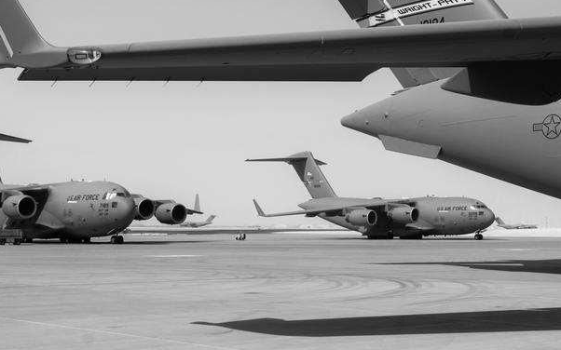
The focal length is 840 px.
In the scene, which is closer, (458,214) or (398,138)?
(398,138)

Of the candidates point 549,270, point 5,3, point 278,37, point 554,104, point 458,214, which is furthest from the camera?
point 458,214

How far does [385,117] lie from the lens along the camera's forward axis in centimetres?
1491

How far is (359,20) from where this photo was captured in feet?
47.9

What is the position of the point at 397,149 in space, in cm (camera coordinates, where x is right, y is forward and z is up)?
(204, 1485, 45)

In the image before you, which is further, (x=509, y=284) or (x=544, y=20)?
(x=509, y=284)

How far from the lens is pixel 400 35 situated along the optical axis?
25.4 feet

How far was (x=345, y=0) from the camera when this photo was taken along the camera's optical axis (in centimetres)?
1487

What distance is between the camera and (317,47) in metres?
7.77

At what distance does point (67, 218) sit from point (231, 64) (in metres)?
30.0

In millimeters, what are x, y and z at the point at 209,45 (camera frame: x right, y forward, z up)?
(-647, 7604, 1182)

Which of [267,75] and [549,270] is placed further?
[549,270]

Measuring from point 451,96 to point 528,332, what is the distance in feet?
22.1

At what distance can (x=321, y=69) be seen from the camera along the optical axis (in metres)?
9.48

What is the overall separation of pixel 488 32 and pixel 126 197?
29.0 meters

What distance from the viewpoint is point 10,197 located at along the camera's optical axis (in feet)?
121

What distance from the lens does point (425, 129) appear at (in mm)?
14401

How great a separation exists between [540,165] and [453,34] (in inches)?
258

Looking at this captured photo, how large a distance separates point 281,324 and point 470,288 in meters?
5.11

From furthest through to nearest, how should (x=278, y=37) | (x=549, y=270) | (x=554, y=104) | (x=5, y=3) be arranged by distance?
1. (x=549, y=270)
2. (x=554, y=104)
3. (x=5, y=3)
4. (x=278, y=37)

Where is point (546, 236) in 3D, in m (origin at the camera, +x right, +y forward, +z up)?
(20.29, 66.07, -4.70)

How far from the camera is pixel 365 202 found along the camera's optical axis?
158ft

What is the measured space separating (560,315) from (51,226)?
30988 mm
